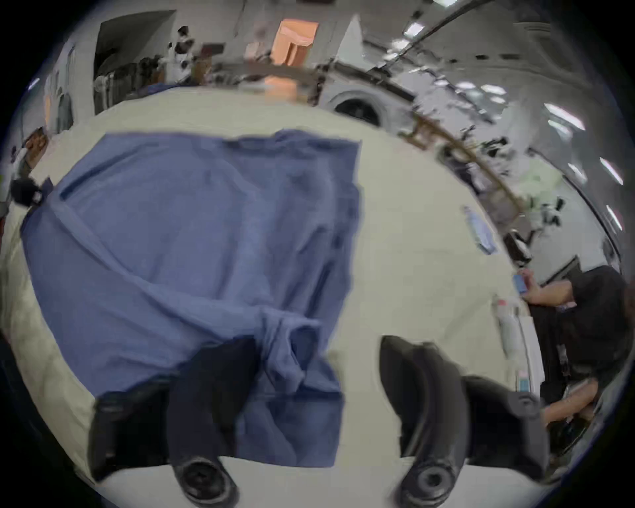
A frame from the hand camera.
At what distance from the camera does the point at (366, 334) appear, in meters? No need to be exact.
0.16 m
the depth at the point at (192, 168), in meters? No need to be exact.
0.20 m
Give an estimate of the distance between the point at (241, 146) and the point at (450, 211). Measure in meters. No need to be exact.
0.50 m
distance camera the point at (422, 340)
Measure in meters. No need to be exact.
0.17 m
